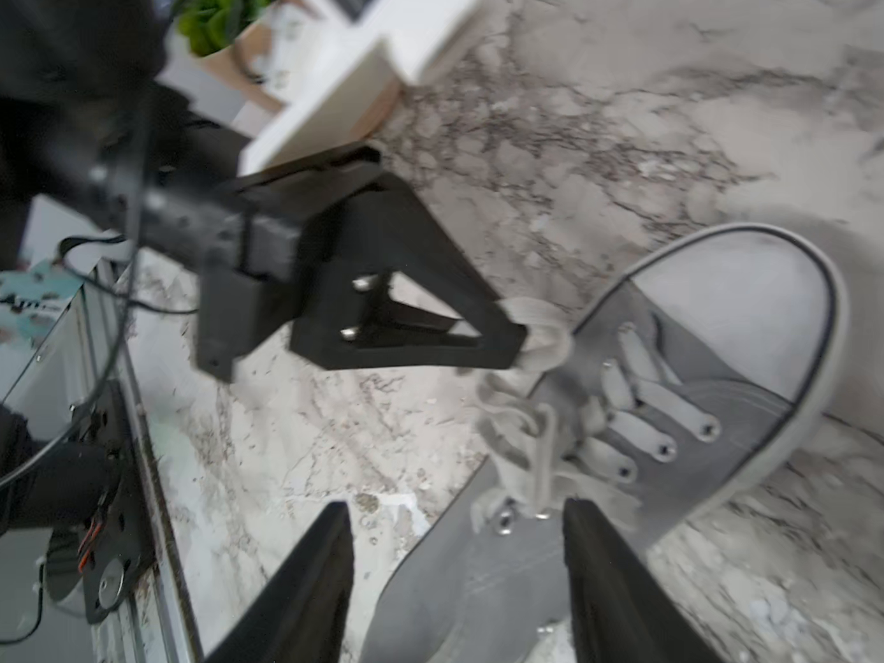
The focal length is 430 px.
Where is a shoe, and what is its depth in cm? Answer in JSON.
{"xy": [680, 396], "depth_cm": 15.8}
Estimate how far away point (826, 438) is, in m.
0.169
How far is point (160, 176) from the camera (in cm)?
13.7
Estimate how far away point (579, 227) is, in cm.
25.2
